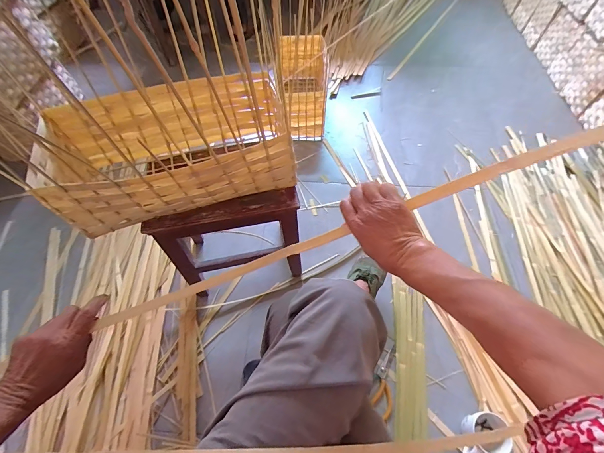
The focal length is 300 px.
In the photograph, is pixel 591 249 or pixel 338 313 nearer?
pixel 338 313

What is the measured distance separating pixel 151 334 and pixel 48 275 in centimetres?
47.5

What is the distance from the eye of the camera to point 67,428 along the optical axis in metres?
0.754

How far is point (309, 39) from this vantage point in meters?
1.316

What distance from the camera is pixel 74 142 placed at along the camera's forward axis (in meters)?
0.618

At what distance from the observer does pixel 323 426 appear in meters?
0.330

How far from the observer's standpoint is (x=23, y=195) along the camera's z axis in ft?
4.203

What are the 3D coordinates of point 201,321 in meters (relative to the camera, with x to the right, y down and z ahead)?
(-0.293, 0.277, 0.876)

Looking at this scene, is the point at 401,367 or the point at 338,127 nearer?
the point at 401,367

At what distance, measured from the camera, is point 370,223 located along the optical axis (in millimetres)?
397

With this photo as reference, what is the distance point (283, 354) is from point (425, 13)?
2250 millimetres

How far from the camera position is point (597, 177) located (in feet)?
3.413

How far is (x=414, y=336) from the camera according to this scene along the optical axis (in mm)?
831

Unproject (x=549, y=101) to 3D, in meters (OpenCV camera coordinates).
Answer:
(1.087, -0.548, 1.319)

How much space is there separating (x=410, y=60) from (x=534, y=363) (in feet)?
5.629

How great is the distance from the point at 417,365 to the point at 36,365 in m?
0.791

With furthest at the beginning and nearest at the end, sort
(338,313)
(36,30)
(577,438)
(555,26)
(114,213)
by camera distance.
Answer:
(555,26), (36,30), (114,213), (338,313), (577,438)

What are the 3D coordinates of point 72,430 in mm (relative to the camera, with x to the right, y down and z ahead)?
(-579, 513, 756)

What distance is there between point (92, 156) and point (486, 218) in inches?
45.75

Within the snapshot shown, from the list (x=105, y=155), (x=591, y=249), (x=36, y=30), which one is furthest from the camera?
(x=36, y=30)

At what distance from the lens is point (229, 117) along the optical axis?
0.673m

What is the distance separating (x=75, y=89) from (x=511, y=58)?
2228 mm

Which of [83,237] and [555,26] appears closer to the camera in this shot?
[83,237]
